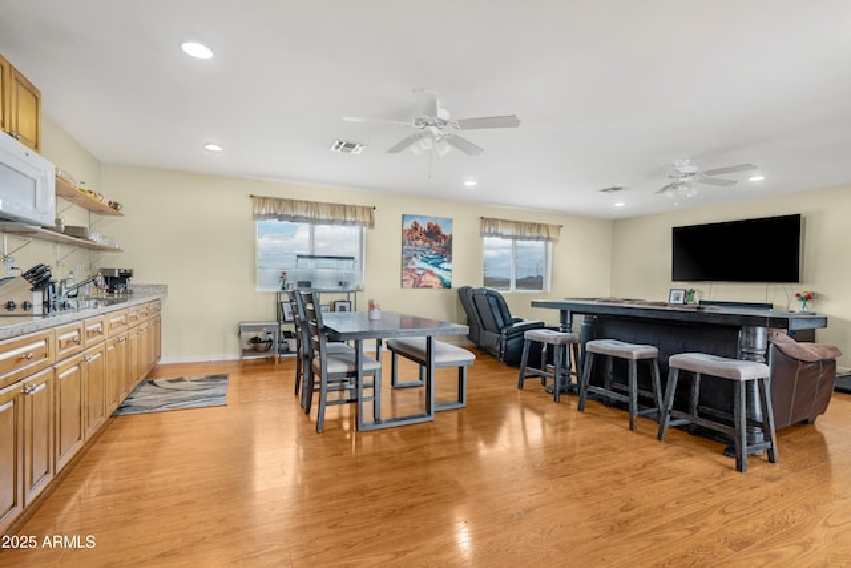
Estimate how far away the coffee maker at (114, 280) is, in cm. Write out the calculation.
Opposite edges: (99, 271), (133, 271)
Actual size: about 36.2 cm
Apparent size = 133 - 99 = 34 px
Focal length: about 420 px
Depth = focal length * actual size / apparent size = 420 * 36.2 / 34 = 447.2 cm
